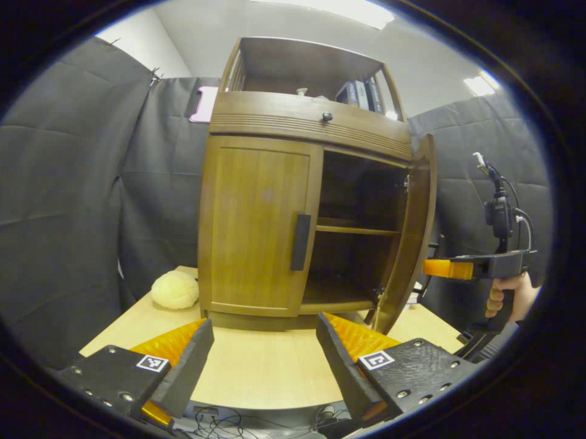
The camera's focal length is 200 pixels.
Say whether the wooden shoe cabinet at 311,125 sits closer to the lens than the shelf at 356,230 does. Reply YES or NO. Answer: YES.
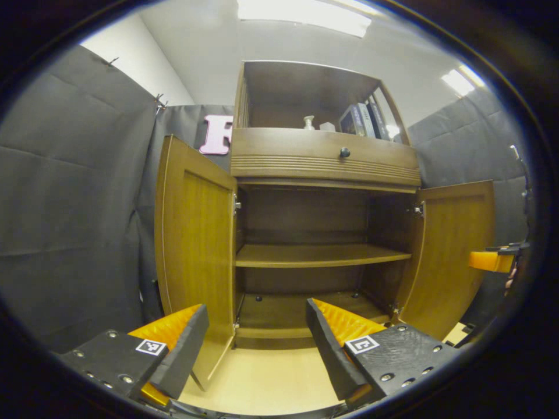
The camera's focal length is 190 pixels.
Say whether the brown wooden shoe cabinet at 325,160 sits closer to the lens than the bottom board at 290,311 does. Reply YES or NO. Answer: YES.
